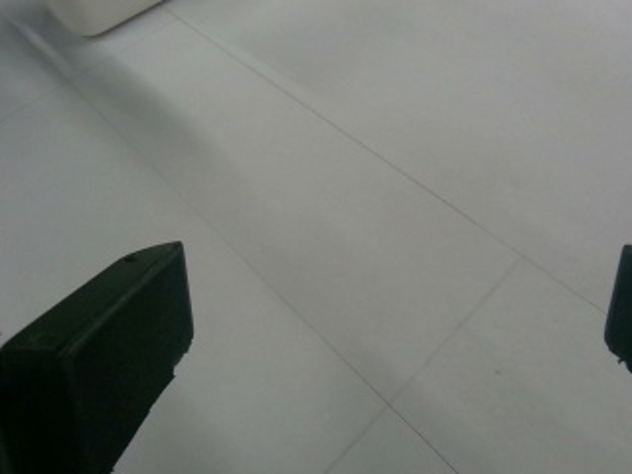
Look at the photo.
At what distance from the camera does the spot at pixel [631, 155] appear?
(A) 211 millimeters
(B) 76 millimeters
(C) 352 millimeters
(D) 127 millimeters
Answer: A
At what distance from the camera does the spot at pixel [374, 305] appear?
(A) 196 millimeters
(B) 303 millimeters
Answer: A
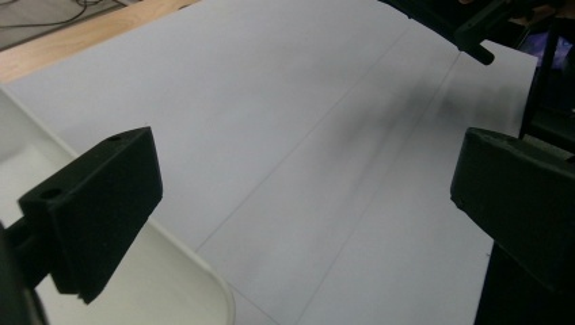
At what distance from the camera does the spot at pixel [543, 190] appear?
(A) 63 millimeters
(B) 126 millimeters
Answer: A
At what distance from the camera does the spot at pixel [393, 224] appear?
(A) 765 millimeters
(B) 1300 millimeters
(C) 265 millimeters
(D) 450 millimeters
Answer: C
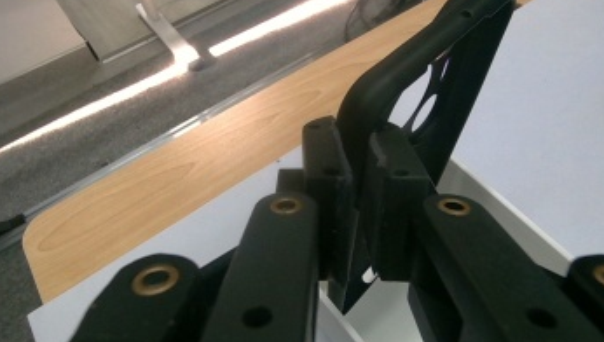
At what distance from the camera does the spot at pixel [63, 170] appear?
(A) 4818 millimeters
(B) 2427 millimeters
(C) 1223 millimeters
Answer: C
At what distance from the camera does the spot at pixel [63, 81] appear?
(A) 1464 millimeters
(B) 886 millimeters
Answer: A
